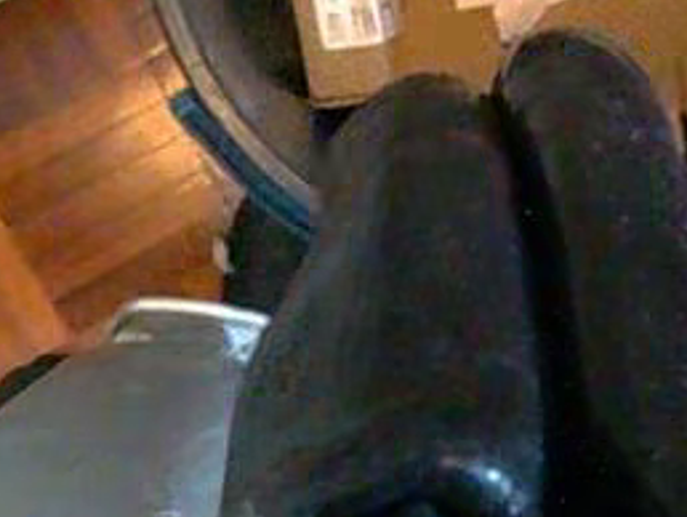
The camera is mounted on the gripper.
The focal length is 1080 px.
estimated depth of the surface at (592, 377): 5.9 centimeters
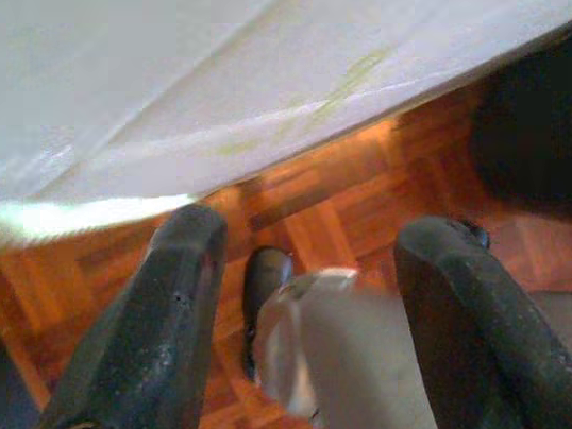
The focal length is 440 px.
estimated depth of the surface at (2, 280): 60.4 centimeters
